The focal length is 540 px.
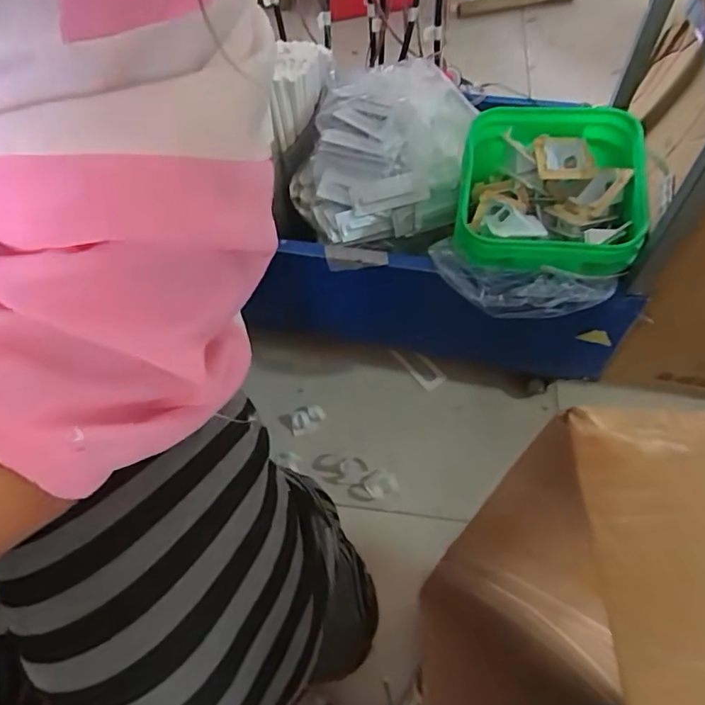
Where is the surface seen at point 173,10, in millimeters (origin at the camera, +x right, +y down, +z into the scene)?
(-57, -109, 163)

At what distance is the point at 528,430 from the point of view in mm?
809

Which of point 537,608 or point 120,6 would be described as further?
point 537,608

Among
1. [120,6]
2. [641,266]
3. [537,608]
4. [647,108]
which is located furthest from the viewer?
[647,108]

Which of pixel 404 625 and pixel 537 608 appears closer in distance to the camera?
pixel 537 608

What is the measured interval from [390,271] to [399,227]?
0.698 ft

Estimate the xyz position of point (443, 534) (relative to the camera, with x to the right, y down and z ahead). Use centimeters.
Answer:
(11.3, 22.5, 68.9)

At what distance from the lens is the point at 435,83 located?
0.642 meters

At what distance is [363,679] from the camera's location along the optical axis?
2.147 ft

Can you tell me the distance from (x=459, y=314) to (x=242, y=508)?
64.4cm

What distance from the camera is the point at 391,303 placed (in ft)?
3.113

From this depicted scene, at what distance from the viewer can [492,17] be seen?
1.438 m

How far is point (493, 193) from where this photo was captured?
27.66 inches

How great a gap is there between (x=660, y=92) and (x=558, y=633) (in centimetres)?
71.2

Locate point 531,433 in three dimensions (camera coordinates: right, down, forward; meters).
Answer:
(0.262, 0.116, 0.803)

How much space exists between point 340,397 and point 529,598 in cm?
54.6

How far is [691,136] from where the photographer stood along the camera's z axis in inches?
25.72

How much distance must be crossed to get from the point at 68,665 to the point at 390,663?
0.525 m

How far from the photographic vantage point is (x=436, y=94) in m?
0.637

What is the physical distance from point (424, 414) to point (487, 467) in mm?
138

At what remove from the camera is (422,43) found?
82.7cm

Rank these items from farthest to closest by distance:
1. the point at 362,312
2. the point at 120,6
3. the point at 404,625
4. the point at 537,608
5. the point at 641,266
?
1. the point at 362,312
2. the point at 404,625
3. the point at 641,266
4. the point at 537,608
5. the point at 120,6

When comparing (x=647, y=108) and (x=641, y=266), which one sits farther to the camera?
(x=647, y=108)
